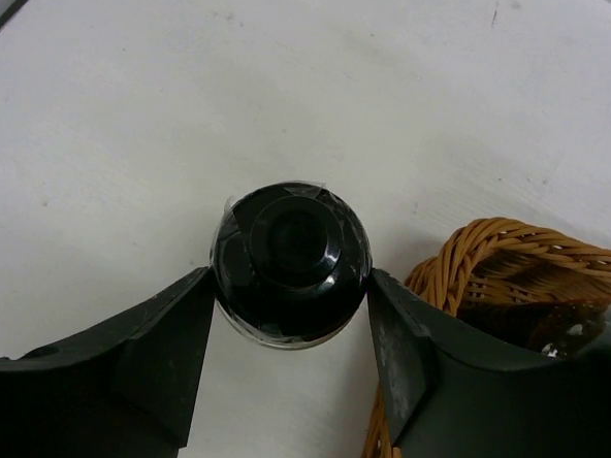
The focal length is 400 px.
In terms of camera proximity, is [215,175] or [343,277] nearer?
[343,277]

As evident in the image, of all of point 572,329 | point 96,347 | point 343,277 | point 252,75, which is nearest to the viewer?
point 96,347

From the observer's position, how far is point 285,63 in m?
0.285

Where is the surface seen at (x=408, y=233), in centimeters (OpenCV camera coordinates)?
(6.6, 0.3, 26.0)

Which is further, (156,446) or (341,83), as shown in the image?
(341,83)

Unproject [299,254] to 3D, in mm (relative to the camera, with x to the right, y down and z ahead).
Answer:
(-2, 7, 118)

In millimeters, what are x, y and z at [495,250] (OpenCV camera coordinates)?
(96, 11, 202)

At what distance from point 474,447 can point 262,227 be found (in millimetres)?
78

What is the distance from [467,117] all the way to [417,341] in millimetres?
243

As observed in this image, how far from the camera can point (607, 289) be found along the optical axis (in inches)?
8.17

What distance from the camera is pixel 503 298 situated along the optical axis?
0.780ft

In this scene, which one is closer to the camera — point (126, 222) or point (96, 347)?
point (96, 347)

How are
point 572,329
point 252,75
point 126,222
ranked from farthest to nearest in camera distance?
point 252,75 > point 126,222 > point 572,329

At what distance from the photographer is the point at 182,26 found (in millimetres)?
286

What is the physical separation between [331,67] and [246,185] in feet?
0.352

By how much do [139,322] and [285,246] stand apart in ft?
0.147

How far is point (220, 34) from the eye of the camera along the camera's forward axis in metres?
0.287

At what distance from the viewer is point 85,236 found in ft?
0.797

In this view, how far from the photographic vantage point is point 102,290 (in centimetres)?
23.6

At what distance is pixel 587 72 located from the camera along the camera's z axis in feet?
1.000

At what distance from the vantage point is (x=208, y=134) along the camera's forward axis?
0.266 metres

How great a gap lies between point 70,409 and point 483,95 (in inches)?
12.21

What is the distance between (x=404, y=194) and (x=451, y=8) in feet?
0.525
